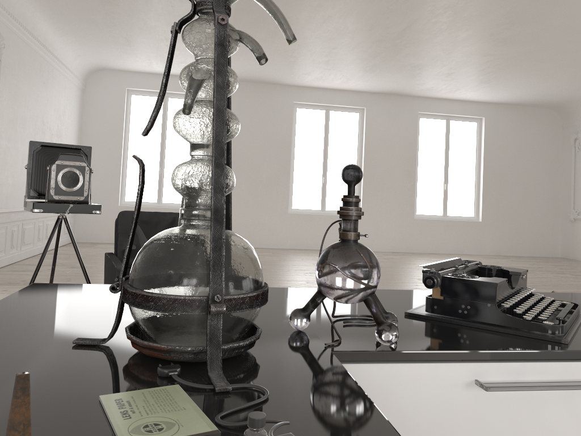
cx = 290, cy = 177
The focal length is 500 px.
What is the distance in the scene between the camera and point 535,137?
1289 centimetres

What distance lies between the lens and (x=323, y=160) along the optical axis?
475 inches

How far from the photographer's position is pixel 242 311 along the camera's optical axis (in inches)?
28.4

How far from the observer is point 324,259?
891 millimetres

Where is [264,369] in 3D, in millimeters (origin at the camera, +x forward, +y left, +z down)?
(707, 37, 270)

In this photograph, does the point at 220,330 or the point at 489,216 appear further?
the point at 489,216

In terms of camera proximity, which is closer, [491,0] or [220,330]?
[220,330]

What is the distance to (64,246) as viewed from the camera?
9.97m

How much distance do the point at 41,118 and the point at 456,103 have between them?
934cm

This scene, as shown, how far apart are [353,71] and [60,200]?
24.4 ft

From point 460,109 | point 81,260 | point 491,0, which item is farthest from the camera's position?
point 460,109

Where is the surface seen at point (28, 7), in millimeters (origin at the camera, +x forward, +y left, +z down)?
(7105, 3717, -2417)

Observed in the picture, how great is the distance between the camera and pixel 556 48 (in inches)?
324

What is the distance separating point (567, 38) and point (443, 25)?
2019mm

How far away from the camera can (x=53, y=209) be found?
392cm

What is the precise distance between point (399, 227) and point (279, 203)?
9.88 feet

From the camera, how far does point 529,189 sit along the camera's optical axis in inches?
504

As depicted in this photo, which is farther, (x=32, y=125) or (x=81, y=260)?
(x=32, y=125)

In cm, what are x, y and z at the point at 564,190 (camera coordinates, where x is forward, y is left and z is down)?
(1289, -704, 32)

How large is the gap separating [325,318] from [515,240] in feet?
42.6

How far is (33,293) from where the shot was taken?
1.14m

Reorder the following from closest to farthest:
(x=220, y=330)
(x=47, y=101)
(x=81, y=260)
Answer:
(x=220, y=330), (x=81, y=260), (x=47, y=101)

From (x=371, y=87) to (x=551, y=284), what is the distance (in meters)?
5.76
